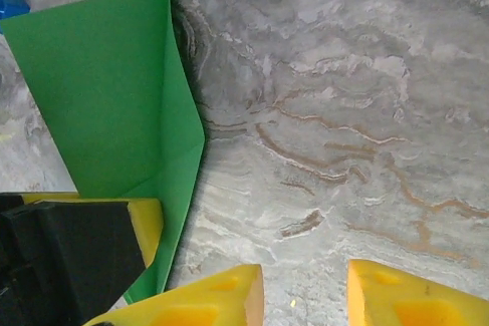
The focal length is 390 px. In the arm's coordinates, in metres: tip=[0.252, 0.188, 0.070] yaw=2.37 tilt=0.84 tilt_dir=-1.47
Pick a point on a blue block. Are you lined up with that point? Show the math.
Blue block: pixel (9, 6)
Going straight down, the gripper lands at: (408, 240)
Offset right in the image ≈ -0.370 m
Offset up in the image ≈ 0.173 m
Image right, in the arm's axes = (cos(yaw), sin(yaw)) = (cos(2.37), sin(2.37)) = (-0.717, 0.697)
Image up, in the arm's axes = (-sin(yaw), cos(yaw)) = (-0.697, -0.717)
Move = offset right · image right + offset up · image up = -0.370 · (-0.717, 0.697) + 0.173 · (-0.697, -0.717) = (0.145, -0.382) m
Goal = tip + move = (0.252, 0.188) + (0.145, -0.382) = (0.397, -0.194) m
Length of the move = √(0.145² + (-0.382)²) = 0.409 m
Lined up (within 0.02 m)? 0.409 ≥ 0.02, so no
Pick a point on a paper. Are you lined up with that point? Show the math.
Paper: pixel (97, 59)
Going straight down, the gripper lands at: (408, 240)
Offset right in the image ≈ -0.145 m
Offset up in the image ≈ 0.081 m
Image right, in the arm's axes = (cos(yaw), sin(yaw)) = (cos(2.37), sin(2.37)) = (-0.717, 0.697)
Image up, in the arm's axes = (-sin(yaw), cos(yaw)) = (-0.697, -0.717)
Move = offset right · image right + offset up · image up = -0.145 · (-0.717, 0.697) + 0.081 · (-0.697, -0.717) = (0.048, -0.159) m
Goal = tip + move = (0.252, 0.188) + (0.048, -0.159) = (0.300, 0.029) m
Length of the move = √(0.048² + (-0.159)²) = 0.166 m
Lined up (within 0.02 m)? 0.166 ≥ 0.02, so no
